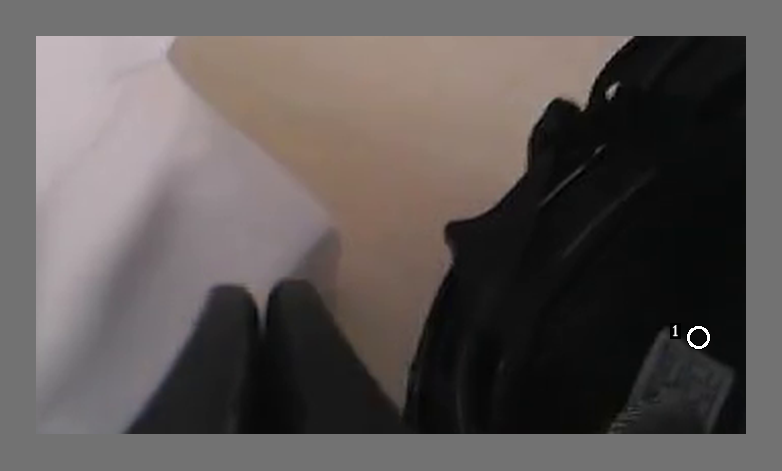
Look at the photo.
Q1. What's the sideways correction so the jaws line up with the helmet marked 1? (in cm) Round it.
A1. 14 centimetres to the right

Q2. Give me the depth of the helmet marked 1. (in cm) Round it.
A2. Around 32 centimetres

